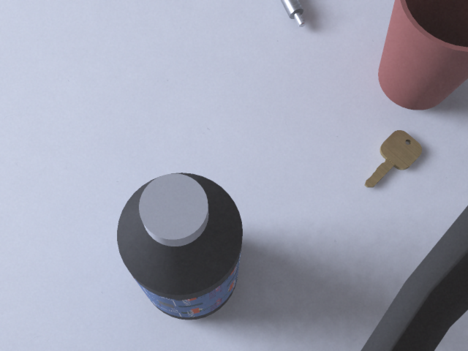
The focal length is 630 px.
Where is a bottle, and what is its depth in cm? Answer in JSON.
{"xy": [182, 243], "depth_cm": 27.8}
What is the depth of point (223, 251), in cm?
30.3
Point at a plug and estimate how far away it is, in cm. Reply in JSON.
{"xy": [294, 11], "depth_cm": 46.9}
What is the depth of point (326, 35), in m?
0.475
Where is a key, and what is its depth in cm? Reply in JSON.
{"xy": [395, 155], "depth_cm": 44.0}
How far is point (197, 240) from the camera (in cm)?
28.8
